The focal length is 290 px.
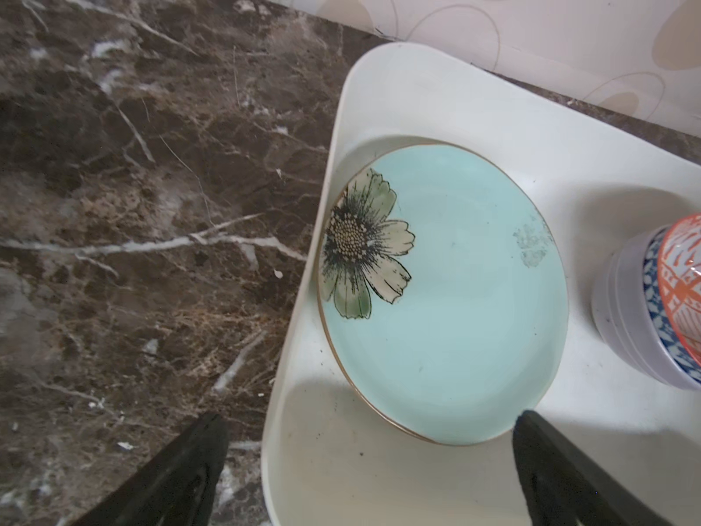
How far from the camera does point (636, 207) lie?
0.26m

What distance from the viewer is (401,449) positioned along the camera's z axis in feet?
0.64

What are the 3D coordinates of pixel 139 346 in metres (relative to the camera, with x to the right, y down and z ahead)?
(-0.125, 0.046, 0.184)

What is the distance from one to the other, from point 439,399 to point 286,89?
247mm

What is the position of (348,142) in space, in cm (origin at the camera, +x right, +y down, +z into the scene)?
(0.0, -8.6, 22.5)

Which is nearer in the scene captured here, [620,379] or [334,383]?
[334,383]

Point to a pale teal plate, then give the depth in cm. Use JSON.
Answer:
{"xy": [443, 296], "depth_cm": 21.6}

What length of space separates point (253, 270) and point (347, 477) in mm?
139

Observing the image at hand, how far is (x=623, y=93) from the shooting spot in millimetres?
322

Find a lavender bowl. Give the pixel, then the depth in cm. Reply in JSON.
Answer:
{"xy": [621, 309], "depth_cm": 20.0}

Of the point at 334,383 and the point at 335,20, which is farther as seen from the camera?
the point at 335,20

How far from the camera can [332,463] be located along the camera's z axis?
187 millimetres

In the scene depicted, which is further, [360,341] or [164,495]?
[360,341]

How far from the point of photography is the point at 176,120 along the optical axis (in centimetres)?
21.8

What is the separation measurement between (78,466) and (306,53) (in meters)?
0.30

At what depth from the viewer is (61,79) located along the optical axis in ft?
0.69

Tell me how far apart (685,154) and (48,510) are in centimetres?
63.3

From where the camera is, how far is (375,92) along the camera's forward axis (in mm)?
194

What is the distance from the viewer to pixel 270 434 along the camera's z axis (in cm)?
11.8
